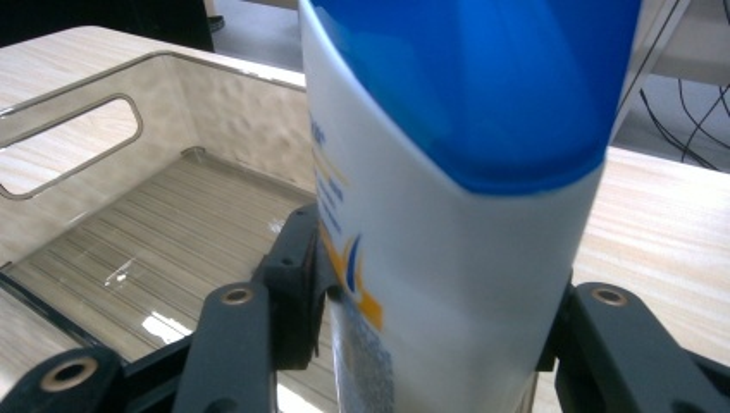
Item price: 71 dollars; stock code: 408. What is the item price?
71 dollars
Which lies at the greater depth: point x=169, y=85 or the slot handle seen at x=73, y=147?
The slot handle seen at x=73, y=147, it's more distant.
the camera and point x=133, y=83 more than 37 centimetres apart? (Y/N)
N
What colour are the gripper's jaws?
The gripper's jaws are dark grey or black.
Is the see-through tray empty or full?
It looks empty.
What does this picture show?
A dark gripper holds a white bottle with a blue top beside a see-through tray on a light wood-look surface.
